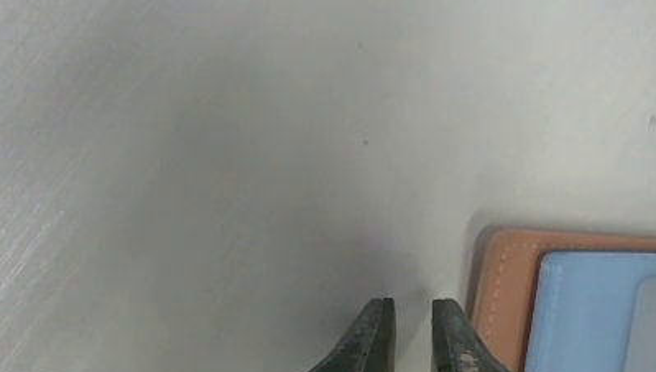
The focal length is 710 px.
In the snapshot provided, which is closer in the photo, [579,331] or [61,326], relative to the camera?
[61,326]

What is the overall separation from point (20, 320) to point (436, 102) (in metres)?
0.09

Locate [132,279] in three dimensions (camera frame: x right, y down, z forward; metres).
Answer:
(-0.034, 0.017, 0.130)

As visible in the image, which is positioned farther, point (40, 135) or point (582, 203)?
point (582, 203)

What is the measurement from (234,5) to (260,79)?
0.045 ft

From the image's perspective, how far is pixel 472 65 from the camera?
0.503 feet

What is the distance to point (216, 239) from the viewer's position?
0.14m

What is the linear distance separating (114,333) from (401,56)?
0.251ft

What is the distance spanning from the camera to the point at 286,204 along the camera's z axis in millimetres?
140

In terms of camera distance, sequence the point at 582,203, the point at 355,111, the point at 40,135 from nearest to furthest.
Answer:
the point at 40,135, the point at 355,111, the point at 582,203

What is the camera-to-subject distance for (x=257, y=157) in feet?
0.45

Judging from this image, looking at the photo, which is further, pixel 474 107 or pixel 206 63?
pixel 474 107

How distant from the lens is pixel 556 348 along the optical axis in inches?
6.15

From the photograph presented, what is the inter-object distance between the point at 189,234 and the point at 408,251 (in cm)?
4.6

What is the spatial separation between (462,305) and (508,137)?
1.55 inches

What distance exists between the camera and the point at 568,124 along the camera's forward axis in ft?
0.54

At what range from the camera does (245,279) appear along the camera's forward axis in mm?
138

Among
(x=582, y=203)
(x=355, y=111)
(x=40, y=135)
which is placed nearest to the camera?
(x=40, y=135)

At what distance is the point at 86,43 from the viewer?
0.409ft

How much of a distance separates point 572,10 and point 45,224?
12.0 centimetres

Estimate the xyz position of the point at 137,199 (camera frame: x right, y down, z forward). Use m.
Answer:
(-0.033, 0.003, 0.130)

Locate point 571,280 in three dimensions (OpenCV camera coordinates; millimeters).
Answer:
(56, 21, 156)

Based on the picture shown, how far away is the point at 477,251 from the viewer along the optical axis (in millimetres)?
158
